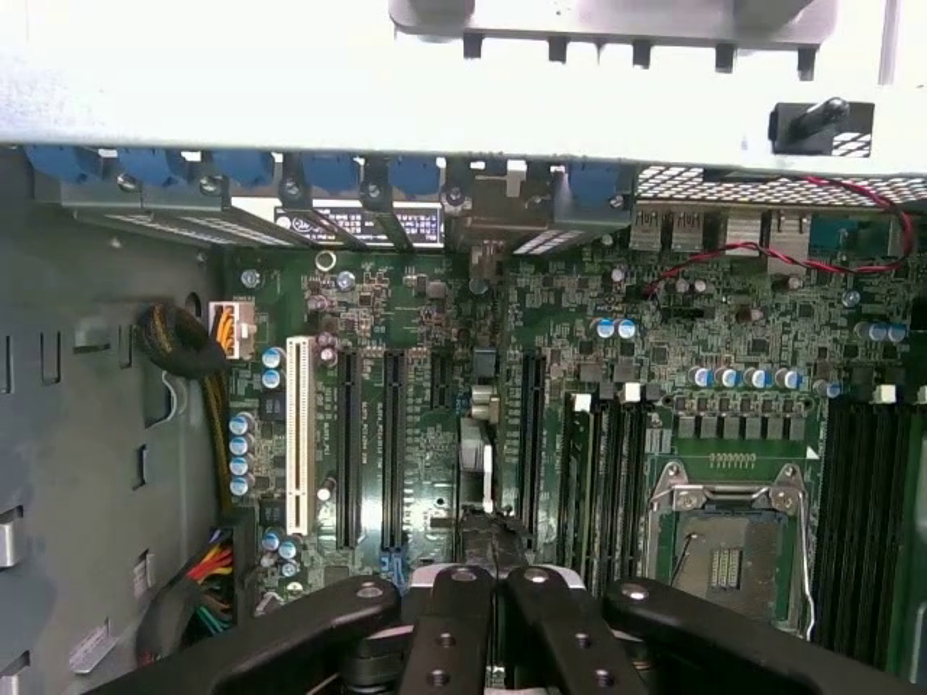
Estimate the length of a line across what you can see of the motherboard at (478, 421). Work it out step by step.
Real size ~ 27.5 cm
Edges: (232, 410), (832, 437)
Size in pixels = sqrt((832 - 232)**2 + (437 - 410)**2) = 601 px
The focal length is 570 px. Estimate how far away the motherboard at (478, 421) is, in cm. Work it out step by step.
Distance from the camera = focal length * real size / size in pixels = 570 * 27.5 / 601 = 26.1 cm
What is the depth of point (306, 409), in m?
0.24
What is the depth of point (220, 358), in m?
0.21
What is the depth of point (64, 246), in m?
0.15
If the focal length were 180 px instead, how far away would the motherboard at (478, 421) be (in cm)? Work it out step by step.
Distance from the camera = focal length * real size / size in pixels = 180 * 27.5 / 601 = 8.2 cm
